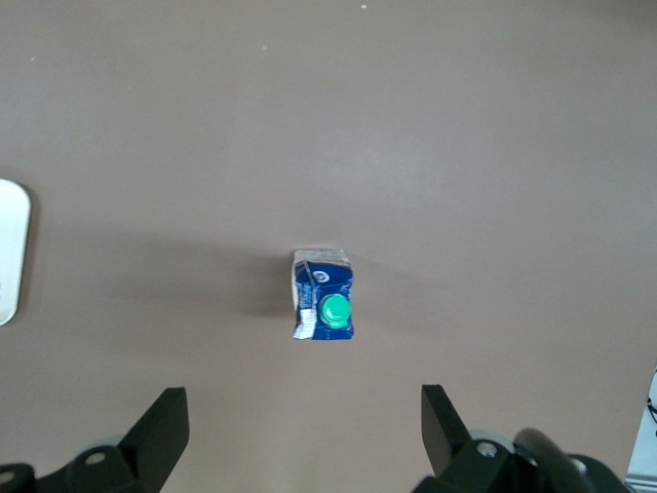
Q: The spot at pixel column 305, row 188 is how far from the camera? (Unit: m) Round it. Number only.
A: 0.60
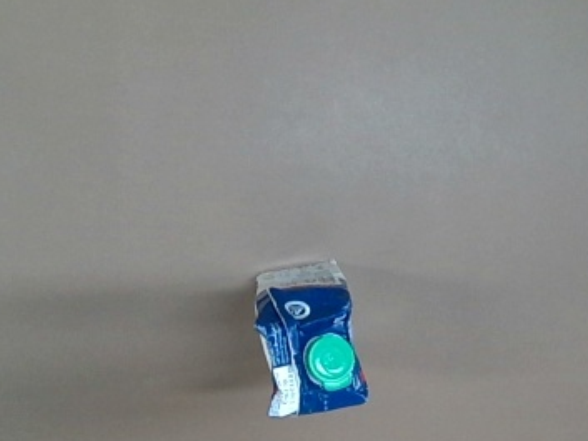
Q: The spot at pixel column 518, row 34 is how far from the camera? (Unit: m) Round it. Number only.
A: 0.60
